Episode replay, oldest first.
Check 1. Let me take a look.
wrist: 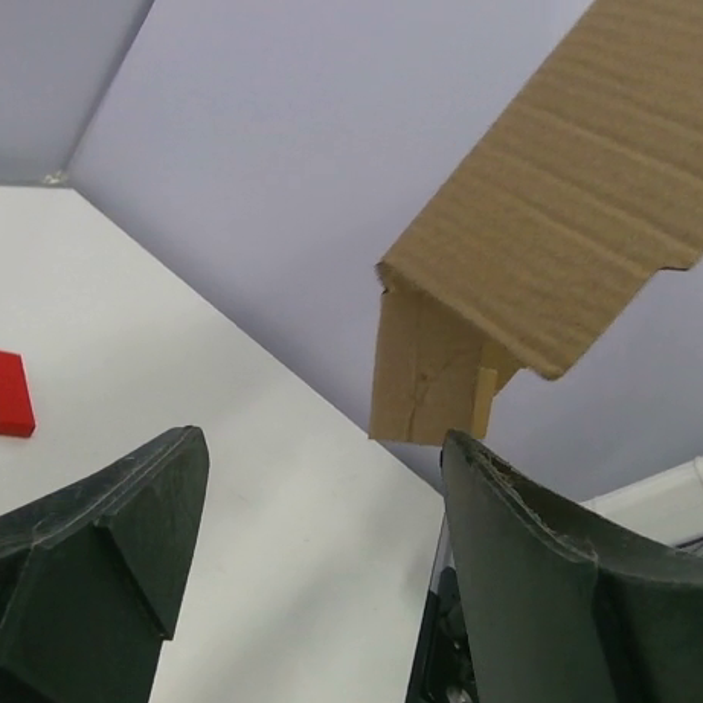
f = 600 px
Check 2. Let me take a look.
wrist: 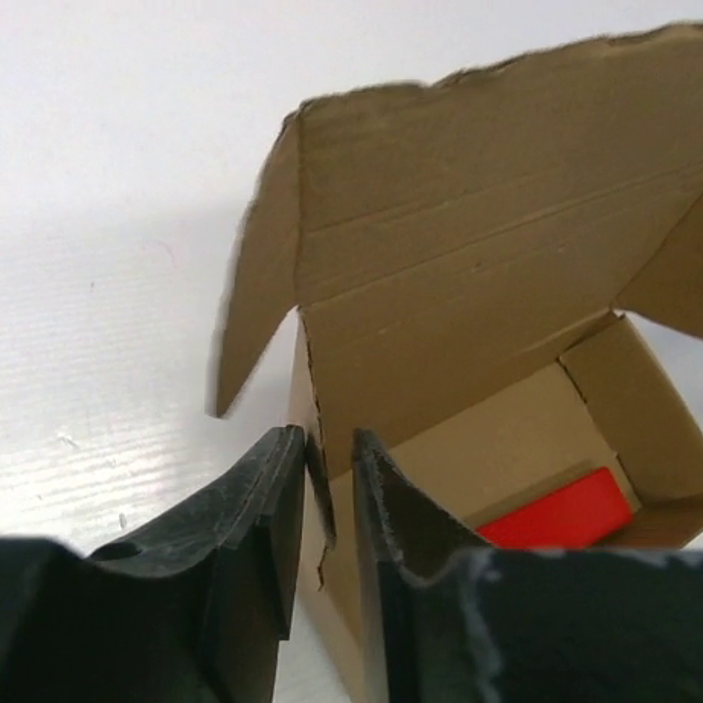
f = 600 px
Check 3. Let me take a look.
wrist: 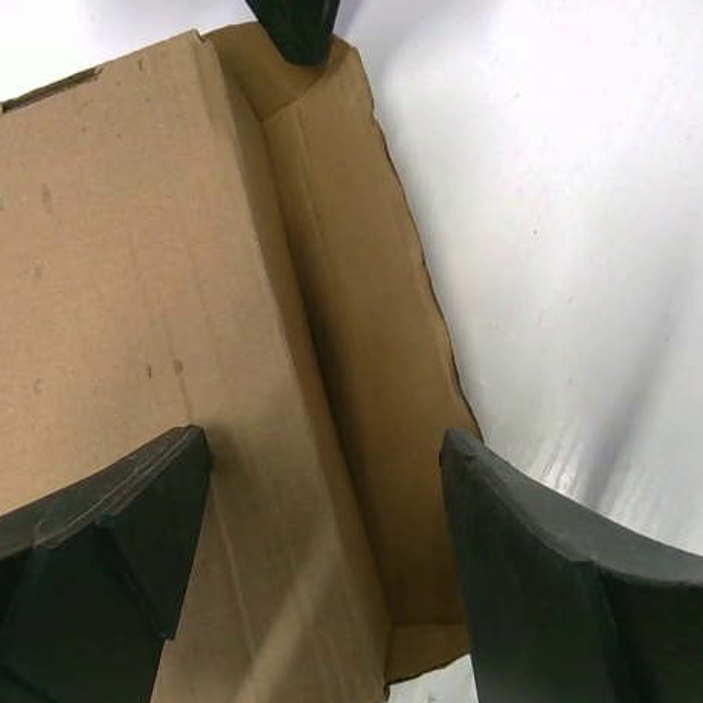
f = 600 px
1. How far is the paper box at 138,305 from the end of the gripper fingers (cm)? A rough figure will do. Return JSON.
{"value_cm": 6}
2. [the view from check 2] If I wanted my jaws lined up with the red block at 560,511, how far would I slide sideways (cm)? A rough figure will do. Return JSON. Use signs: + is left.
{"left_cm": -11}
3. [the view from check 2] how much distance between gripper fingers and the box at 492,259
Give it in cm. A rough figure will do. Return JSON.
{"value_cm": 7}
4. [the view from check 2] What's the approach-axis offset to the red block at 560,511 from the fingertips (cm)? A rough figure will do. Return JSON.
{"value_cm": 5}
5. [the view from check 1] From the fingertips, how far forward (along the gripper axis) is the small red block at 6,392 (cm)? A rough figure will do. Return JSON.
{"value_cm": 19}
